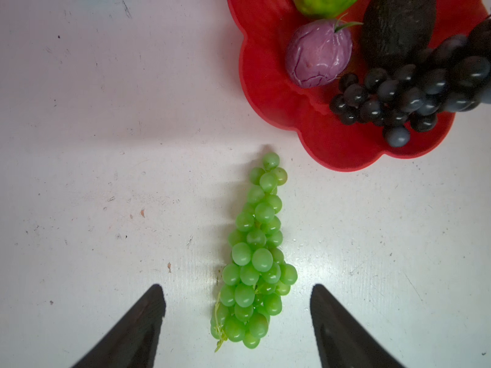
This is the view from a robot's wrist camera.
Operator: Where, right or left, would the black avocado be in a top-bottom flipped copy of the picture?
A) right B) left
Robot: A
Operator: To slide the small purple fruit at (319, 46) away from the black avocado, which way should I push it, right or left, from the camera's view?
A) left B) right
Robot: A
